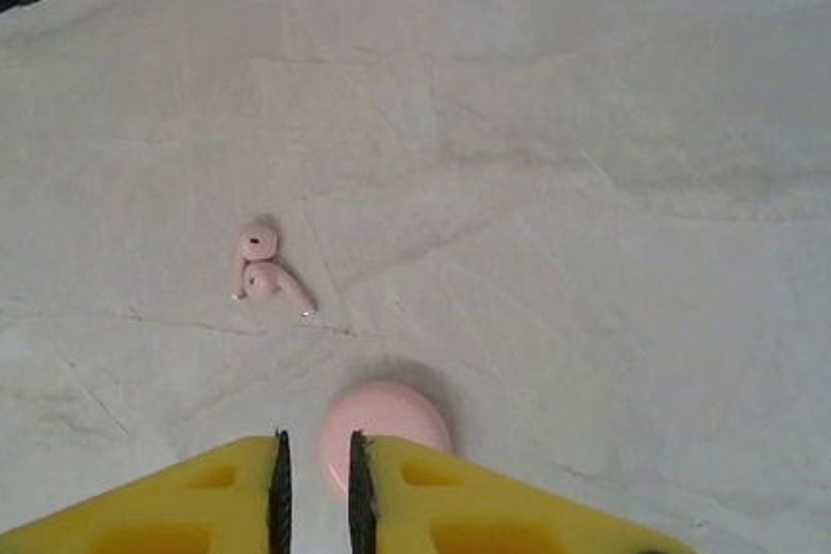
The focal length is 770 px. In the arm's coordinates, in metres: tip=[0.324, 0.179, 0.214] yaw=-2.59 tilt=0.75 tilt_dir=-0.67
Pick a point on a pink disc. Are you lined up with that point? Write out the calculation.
Pink disc: pixel (382, 409)
Where the gripper would land if lowered straight down: (486, 406)
Offset right in the image ≈ -0.038 m
Offset up in the image ≈ 0.000 m
Image right, in the arm's axes = (cos(yaw), sin(yaw)) = (cos(-2.59), sin(-2.59)) = (-0.852, -0.524)
Image up, in the arm's axes = (-sin(yaw), cos(yaw)) = (0.524, -0.852)
Move = offset right × image right + offset up × image up = -0.038 × (-0.852, -0.524) + 0.000 × (0.524, -0.852) = (0.032, 0.020) m
Target = tip + move = (0.324, 0.179) + (0.032, 0.020) = (0.356, 0.199) m
Distance to move = √(0.032² + 0.020²) = 0.038 m
Lined up (within 0.02 m)? 0.038 ≥ 0.02, so no
